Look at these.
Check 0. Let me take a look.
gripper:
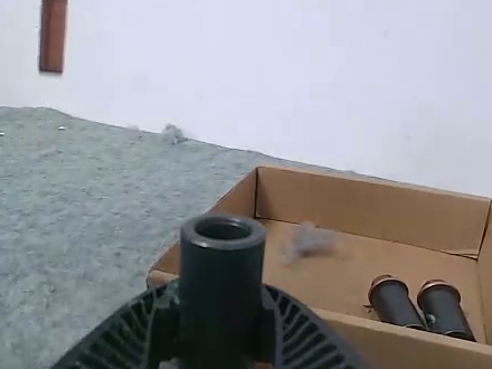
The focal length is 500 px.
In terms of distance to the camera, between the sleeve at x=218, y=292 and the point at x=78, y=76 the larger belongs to the point at x=78, y=76.
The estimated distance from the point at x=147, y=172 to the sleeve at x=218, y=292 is 37.9 centimeters.
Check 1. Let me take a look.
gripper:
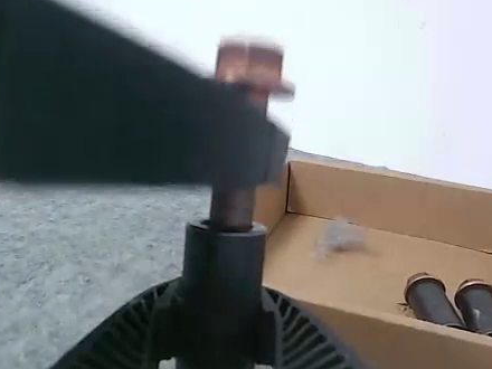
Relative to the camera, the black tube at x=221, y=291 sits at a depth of 11.1 centimeters.
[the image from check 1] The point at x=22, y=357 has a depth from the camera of 23.3 centimeters.
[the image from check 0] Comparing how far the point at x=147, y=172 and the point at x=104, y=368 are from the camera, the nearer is the point at x=104, y=368.
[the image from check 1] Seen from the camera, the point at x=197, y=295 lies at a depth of 11.3 centimeters.
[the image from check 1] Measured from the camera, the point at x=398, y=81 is 43.9 centimeters away.
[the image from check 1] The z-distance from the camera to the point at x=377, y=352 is 20.2 centimeters.
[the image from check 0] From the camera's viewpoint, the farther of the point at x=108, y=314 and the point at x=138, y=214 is the point at x=138, y=214.
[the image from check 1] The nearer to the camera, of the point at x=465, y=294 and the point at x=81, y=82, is the point at x=81, y=82.
